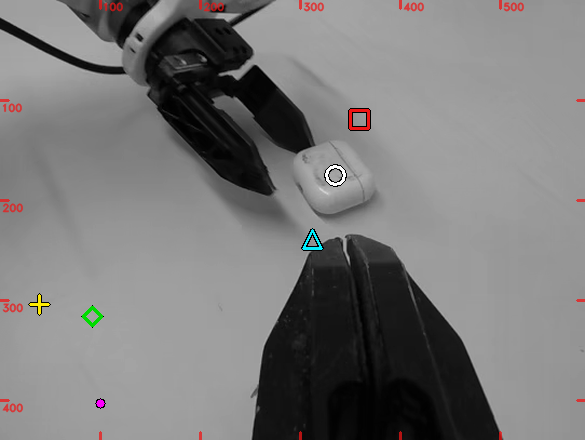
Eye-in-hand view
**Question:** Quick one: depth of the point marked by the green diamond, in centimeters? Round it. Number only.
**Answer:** 22

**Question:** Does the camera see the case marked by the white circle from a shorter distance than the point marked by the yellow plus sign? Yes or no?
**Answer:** No

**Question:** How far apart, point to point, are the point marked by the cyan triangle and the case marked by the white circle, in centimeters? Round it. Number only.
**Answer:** 4

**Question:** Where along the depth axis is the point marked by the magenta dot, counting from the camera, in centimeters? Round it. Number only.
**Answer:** 19

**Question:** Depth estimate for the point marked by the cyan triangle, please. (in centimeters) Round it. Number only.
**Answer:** 25

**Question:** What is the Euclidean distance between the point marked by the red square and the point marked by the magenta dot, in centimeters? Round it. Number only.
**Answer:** 24

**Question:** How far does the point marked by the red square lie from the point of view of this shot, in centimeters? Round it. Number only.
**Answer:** 32

